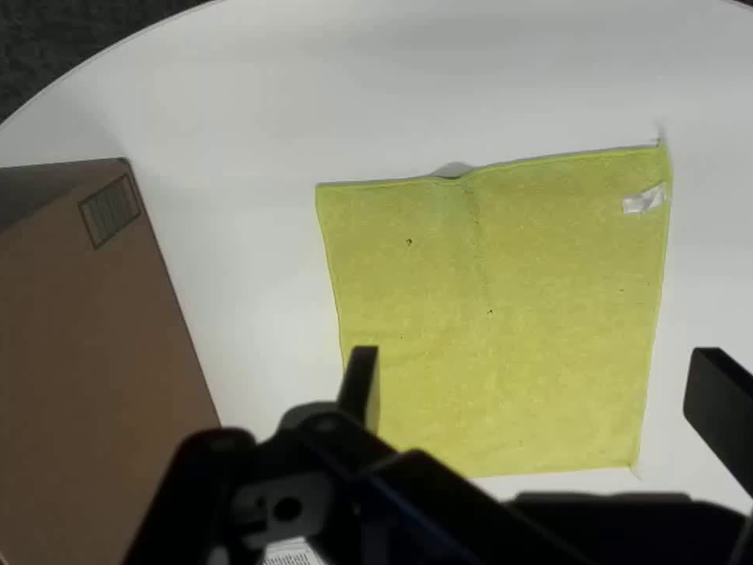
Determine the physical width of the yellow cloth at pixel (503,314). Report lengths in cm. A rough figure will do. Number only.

31

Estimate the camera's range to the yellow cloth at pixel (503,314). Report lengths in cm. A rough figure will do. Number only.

56

